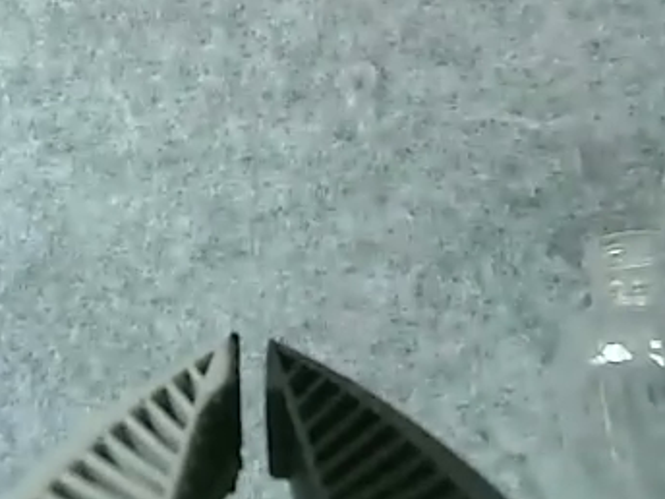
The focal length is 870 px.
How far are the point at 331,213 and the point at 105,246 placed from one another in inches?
2.66

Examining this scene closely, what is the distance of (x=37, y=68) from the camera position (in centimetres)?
26.8

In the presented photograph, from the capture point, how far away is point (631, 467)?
0.712 ft

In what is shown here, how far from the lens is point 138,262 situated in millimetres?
251

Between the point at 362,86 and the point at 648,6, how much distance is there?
7.9 cm

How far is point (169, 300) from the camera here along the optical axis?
0.247 metres

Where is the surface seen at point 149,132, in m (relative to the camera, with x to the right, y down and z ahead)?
(-0.054, -0.035, 0.257)

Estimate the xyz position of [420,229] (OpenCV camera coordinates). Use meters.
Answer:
(0.024, -0.006, 0.236)

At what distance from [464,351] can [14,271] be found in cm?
13.3

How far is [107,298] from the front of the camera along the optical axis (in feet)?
0.823

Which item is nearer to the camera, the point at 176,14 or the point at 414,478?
the point at 414,478

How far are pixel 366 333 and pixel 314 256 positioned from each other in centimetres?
2.6

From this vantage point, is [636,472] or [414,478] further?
[636,472]

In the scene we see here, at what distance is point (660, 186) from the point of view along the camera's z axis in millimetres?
226

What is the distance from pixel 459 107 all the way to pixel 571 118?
0.030 meters

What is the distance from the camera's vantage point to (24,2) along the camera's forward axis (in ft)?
0.895

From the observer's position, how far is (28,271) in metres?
0.257

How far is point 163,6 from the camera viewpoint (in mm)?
263

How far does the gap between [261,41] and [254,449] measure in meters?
0.116

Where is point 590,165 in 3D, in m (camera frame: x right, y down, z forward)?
(0.068, -0.022, 0.230)

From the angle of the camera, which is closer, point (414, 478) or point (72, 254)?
point (414, 478)
